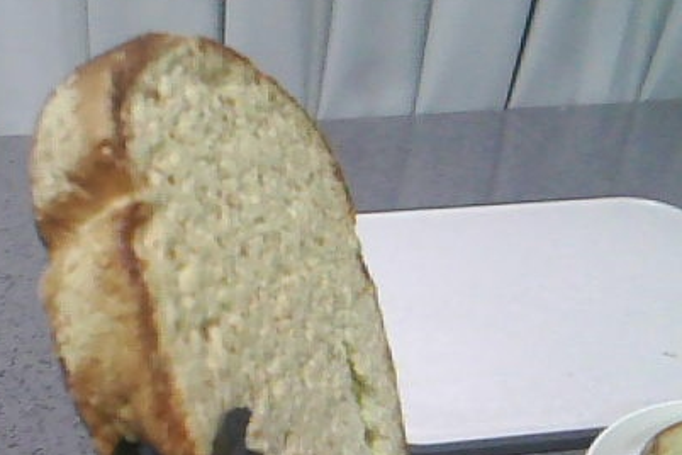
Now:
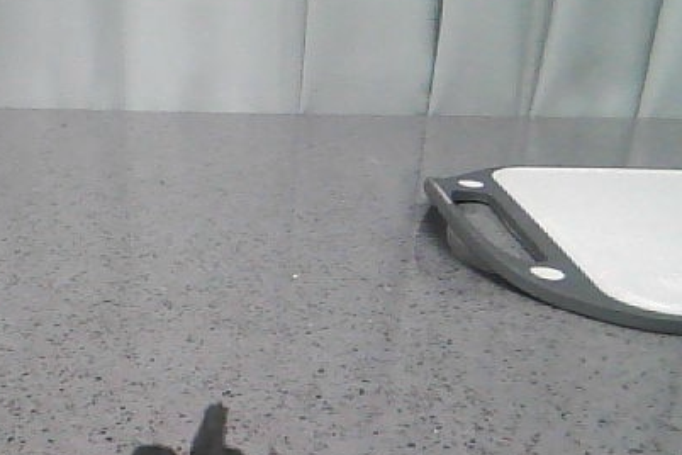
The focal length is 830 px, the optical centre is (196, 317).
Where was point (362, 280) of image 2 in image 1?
hidden
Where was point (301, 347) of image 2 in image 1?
out of view
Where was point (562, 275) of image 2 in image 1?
hidden
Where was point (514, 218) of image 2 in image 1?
hidden
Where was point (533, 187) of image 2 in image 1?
hidden
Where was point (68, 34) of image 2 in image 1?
out of view
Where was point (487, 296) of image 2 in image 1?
hidden
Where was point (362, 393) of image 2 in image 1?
out of view
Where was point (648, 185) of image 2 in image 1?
[413, 234]
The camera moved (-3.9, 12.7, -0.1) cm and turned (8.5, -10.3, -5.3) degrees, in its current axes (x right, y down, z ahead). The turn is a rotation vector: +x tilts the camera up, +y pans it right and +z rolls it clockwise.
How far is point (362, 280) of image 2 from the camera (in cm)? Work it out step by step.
Match in image 1: hidden, so can't triangulate
Estimated depth ≈ 40.0 cm
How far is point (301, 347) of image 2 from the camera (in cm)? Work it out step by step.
Match in image 1: out of view, so can't triangulate
Estimated depth ≈ 33.7 cm
